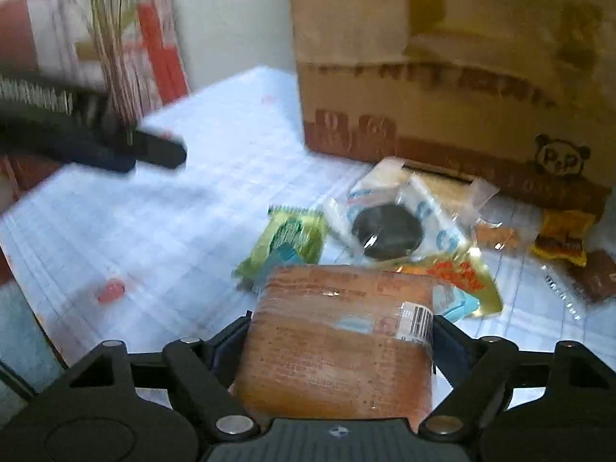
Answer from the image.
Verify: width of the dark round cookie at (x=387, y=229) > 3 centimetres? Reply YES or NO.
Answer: YES
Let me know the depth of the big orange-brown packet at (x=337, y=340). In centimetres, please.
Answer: 11.5 centimetres
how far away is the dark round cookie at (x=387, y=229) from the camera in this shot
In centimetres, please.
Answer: 23.1 centimetres
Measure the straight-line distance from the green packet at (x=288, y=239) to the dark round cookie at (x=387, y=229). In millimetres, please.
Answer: 64 millimetres
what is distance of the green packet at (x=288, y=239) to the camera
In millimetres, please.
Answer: 231 millimetres
